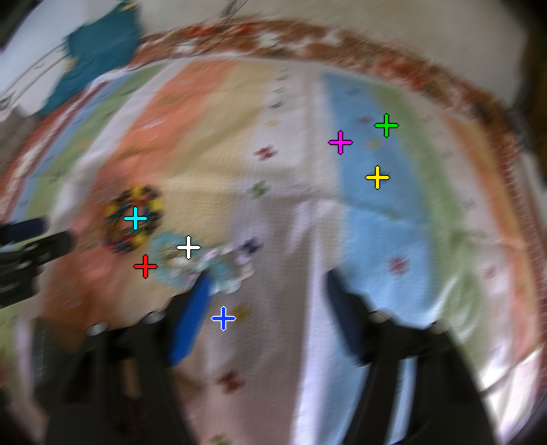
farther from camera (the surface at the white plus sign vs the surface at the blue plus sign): surface at the white plus sign
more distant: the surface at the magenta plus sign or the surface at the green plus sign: surface at the green plus sign
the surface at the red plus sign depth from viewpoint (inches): 6.6
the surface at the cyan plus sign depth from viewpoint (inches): 7.5
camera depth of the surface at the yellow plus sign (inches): 9.1
